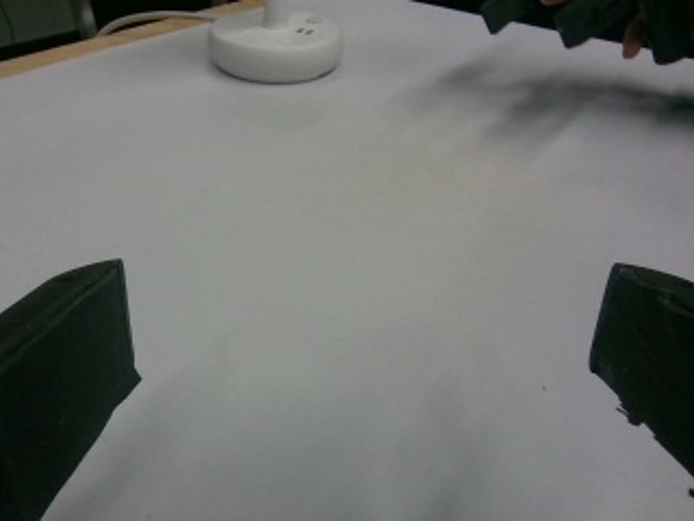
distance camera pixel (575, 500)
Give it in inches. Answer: approximately 6 in
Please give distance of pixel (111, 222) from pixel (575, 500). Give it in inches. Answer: approximately 9 in
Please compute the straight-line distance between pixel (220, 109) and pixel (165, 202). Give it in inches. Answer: approximately 5 in
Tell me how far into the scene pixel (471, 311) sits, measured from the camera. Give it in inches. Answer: approximately 8 in
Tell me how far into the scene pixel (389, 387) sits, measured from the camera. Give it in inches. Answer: approximately 7 in
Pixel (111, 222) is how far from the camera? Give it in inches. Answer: approximately 9 in
